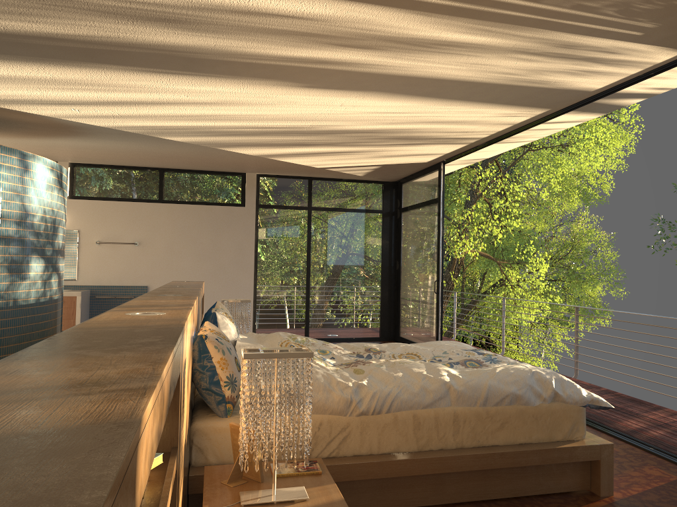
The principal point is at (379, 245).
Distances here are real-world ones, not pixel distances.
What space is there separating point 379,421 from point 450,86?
6.61ft

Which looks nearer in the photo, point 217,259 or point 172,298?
point 172,298

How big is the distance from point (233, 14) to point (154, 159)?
15.3 feet

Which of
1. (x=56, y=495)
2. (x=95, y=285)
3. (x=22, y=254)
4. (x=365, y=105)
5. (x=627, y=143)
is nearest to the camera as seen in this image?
(x=56, y=495)

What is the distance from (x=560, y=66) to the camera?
3.42m

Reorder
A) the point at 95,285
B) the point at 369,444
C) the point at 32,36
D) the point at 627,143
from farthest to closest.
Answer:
the point at 627,143
the point at 95,285
the point at 369,444
the point at 32,36

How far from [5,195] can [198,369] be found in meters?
1.35

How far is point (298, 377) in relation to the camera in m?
2.05

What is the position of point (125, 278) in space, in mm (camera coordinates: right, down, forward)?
(-3455, 466, 7965)

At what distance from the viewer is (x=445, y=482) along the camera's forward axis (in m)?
2.86

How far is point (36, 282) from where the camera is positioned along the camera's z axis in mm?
3157

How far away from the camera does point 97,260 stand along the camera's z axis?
25.8 ft

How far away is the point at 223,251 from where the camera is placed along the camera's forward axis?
27.3 ft

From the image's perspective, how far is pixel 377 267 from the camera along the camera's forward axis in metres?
9.05

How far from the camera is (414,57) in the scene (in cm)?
287

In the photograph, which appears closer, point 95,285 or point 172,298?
point 172,298

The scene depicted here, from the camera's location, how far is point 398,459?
2.72 metres

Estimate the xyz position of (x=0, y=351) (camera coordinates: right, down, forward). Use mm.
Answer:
(-1875, 530, 2895)

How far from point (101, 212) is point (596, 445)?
7070 mm

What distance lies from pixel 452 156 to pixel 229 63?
461 cm

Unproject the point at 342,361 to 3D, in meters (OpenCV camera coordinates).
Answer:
(-0.22, 0.69, 3.47)

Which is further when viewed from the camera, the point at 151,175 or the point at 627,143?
the point at 627,143

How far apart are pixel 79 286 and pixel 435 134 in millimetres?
5401
